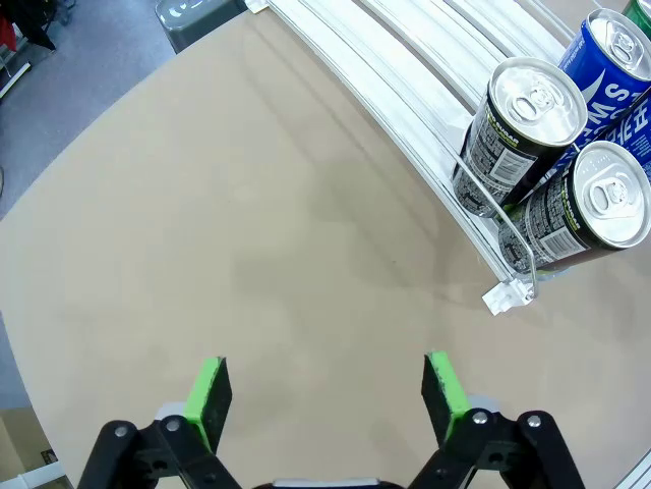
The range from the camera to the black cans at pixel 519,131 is 5.6 inches.
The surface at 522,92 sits 5.7 inches from the camera.
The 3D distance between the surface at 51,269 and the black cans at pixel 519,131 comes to 16.1 inches.
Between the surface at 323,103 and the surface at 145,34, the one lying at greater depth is the surface at 145,34.
